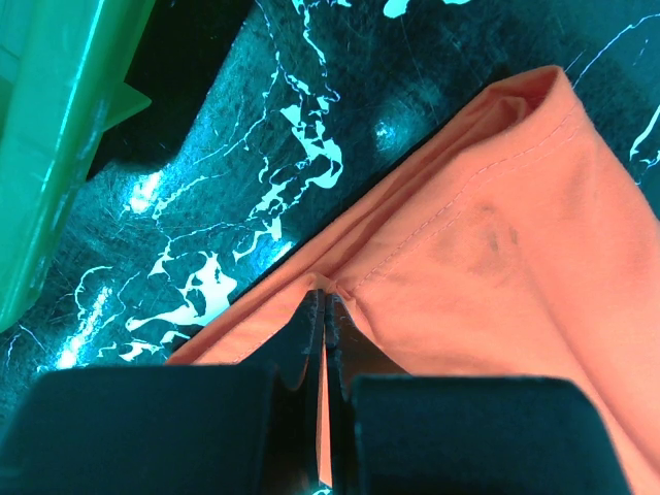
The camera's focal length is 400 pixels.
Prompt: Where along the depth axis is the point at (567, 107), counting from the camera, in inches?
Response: Approximately 4.7 inches

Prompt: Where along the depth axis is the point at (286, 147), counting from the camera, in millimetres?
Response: Approximately 136 millimetres

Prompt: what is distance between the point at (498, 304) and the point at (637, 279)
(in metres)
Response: Approximately 0.050 metres

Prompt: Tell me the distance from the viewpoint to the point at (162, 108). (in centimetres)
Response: Approximately 12.9 centimetres

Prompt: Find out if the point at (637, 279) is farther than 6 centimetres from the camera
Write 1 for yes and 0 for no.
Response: 1

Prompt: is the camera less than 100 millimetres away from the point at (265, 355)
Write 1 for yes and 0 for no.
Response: 1

